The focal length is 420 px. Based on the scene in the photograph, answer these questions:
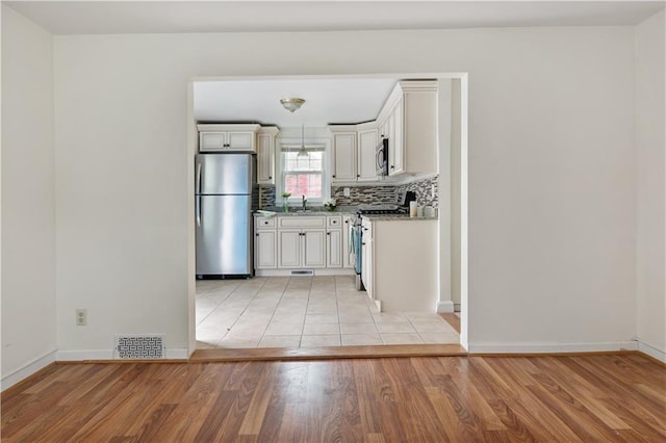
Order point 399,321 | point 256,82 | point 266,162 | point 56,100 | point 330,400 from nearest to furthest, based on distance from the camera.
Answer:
point 330,400
point 56,100
point 399,321
point 256,82
point 266,162

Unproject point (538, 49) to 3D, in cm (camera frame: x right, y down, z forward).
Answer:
(133, -111, 273)

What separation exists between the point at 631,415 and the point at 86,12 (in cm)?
350

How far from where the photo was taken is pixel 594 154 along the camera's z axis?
2754mm

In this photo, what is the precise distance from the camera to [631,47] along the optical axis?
2.74m

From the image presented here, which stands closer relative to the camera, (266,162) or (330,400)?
(330,400)

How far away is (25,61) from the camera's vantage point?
2475mm

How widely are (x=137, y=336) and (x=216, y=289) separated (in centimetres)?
233

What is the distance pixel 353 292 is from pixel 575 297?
2.48 metres

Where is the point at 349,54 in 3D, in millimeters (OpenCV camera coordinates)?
(104, -1076, 2732)

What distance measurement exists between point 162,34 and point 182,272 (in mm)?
1532

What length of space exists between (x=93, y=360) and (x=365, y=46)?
268 centimetres

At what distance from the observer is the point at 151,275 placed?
2.75m

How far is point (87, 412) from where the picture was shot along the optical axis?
2061 mm

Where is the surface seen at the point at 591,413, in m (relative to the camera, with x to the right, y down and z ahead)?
(1.21, 0.90, 1.99)

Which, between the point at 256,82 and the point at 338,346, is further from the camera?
the point at 256,82

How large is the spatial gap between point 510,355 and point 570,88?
5.81ft

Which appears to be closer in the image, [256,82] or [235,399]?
[235,399]

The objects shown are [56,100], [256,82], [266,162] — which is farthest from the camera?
[266,162]

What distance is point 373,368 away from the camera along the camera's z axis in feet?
8.51

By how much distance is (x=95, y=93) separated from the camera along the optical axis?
2719 mm

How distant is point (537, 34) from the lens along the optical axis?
2.73 meters

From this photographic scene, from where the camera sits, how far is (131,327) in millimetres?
2752
